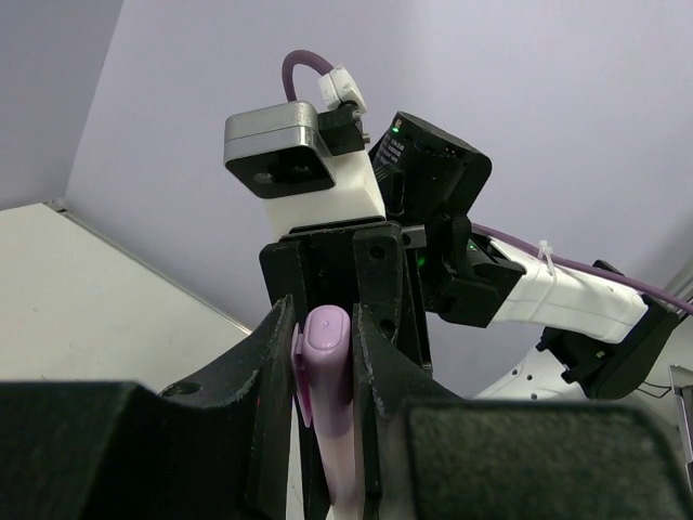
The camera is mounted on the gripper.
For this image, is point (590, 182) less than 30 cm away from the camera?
No.
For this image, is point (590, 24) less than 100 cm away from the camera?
Yes.
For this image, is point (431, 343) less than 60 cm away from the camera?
No.
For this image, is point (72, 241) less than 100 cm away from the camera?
Yes.
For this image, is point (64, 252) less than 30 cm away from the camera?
No.
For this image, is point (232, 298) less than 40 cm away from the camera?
No.
